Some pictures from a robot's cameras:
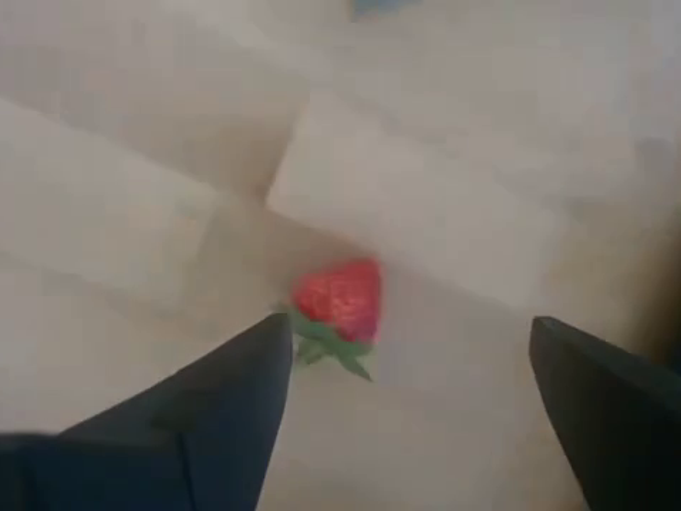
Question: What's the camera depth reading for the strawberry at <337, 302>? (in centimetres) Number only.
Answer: 14.2

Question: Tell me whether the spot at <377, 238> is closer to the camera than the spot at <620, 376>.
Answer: No

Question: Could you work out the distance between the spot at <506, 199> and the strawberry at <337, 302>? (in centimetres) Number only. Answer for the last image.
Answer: 7.6

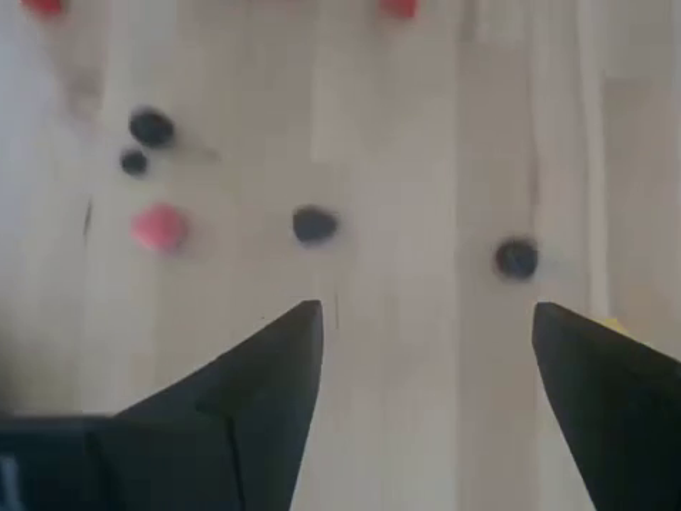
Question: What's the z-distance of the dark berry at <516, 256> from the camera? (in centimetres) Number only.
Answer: 26.1

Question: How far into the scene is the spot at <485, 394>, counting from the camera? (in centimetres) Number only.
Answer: 27.0

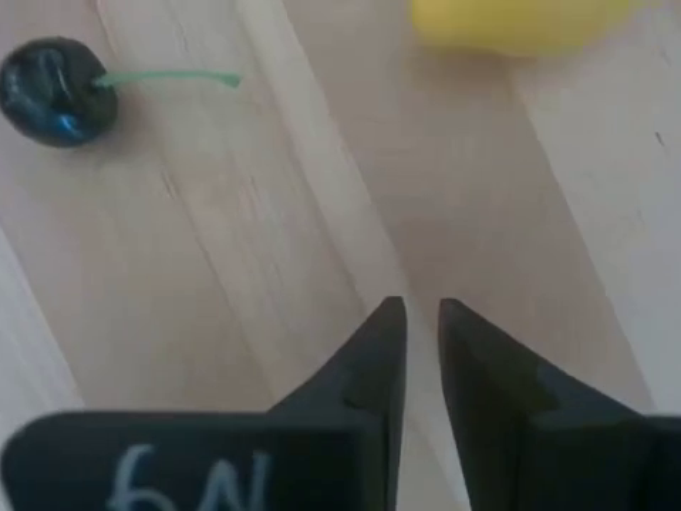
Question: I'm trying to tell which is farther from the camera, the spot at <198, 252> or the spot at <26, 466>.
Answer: spot at <198, 252>

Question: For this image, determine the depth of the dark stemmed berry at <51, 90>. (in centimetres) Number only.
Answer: 11.3

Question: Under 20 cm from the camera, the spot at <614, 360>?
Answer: Yes

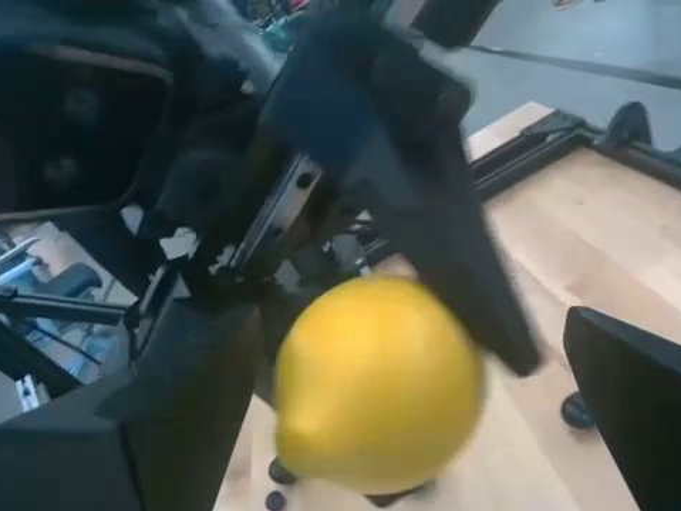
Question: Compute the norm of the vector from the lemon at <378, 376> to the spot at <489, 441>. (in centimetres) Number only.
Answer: 29.1

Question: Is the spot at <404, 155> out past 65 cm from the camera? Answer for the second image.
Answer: No

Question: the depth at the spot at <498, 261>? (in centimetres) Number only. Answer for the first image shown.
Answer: 17.2

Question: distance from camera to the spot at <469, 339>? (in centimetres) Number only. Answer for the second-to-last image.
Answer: 8.1

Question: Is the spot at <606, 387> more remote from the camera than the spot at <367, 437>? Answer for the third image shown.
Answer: Yes

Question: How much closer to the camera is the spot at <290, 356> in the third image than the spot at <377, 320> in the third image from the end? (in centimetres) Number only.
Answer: 16.1

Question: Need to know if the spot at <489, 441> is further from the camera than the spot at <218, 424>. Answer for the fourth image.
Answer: Yes

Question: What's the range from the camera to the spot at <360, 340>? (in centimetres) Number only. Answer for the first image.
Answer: 14.6

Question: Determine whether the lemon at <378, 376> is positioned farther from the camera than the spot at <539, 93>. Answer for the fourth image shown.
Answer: No

